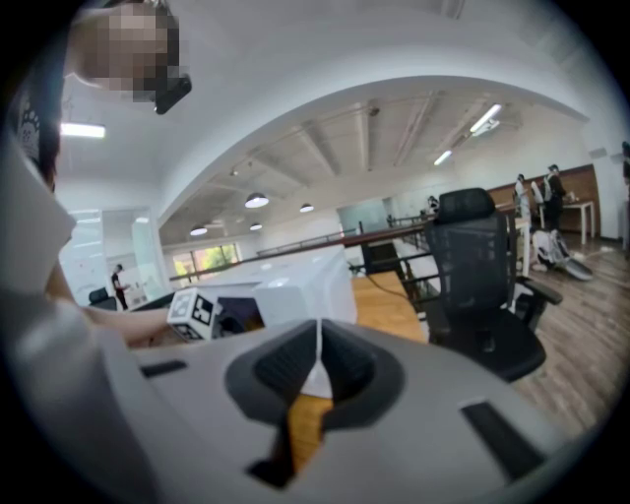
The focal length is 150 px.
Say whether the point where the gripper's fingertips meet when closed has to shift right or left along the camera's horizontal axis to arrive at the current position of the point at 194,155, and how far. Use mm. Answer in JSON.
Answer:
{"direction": "left", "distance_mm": 1635}

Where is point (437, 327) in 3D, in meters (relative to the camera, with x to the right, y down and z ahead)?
(0.445, 0.297, 0.431)

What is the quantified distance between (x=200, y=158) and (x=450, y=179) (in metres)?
6.823

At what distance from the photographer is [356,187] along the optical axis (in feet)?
16.111

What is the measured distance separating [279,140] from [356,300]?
3.841 metres

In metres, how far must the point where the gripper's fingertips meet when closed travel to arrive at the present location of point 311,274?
0.109

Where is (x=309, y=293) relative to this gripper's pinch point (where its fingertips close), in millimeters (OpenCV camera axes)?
(-5, 6, 79)

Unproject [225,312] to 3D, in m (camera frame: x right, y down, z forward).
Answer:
(-0.224, 0.156, 0.309)

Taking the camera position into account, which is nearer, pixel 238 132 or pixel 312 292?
pixel 312 292

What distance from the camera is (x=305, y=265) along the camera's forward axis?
276mm

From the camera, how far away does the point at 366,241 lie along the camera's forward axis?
98.9 centimetres

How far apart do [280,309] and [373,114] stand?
3.043 meters

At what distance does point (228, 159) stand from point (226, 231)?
14.204ft

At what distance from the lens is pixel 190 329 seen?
201 mm

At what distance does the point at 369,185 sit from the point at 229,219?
5.205m

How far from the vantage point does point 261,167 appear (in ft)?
11.972

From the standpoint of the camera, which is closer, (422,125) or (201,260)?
(422,125)

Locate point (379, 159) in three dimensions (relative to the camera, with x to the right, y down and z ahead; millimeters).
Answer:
(2179, -3177, 4676)

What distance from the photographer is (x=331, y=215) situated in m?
5.166

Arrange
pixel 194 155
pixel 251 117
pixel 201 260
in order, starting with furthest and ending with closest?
pixel 201 260 > pixel 194 155 > pixel 251 117

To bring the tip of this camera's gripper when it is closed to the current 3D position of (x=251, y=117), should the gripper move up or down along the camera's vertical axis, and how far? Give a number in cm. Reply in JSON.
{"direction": "up", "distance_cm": 131.4}

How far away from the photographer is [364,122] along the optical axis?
278.2 cm

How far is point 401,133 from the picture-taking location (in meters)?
3.347

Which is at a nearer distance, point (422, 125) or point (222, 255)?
point (422, 125)

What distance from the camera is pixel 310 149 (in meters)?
3.592

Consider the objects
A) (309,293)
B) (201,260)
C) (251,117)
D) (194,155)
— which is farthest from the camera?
(201,260)

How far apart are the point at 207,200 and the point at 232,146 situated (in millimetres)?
4244
